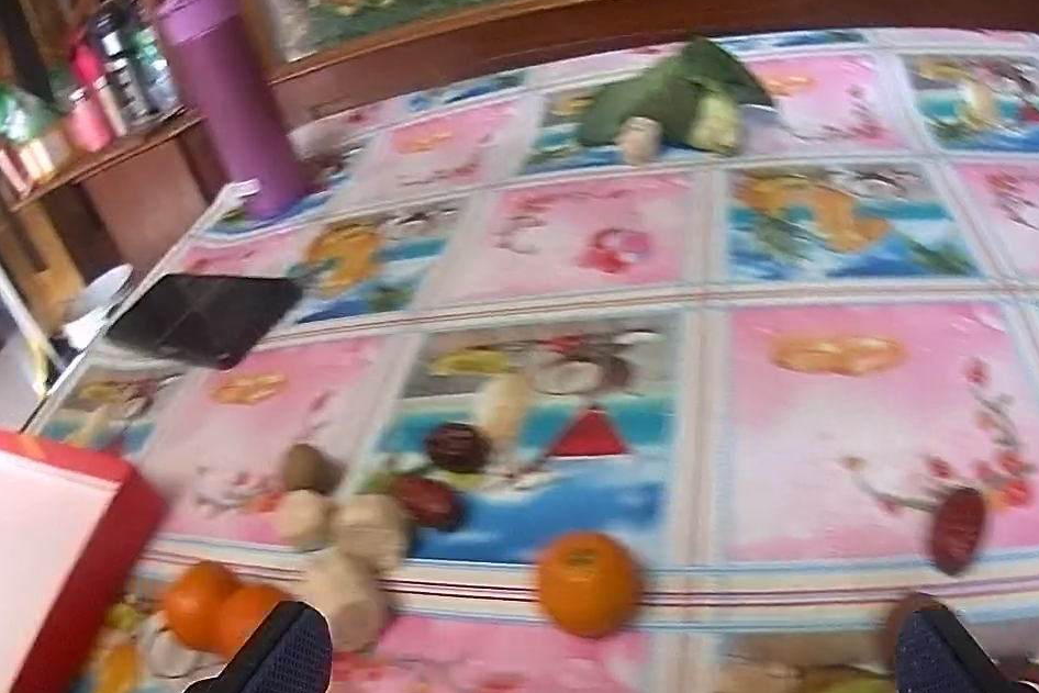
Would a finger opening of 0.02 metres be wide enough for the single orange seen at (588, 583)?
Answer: No
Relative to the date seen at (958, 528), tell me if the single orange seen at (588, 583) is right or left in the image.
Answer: Left
